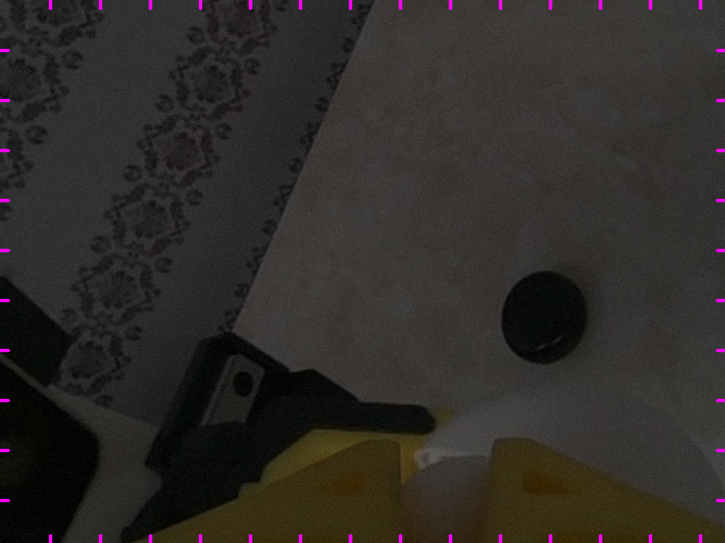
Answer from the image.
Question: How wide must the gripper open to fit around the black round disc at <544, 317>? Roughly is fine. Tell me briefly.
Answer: Probably around 5 centimetres.

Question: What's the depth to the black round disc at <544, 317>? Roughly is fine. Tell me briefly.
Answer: Roughly 42 centimetres from the viewpoint.

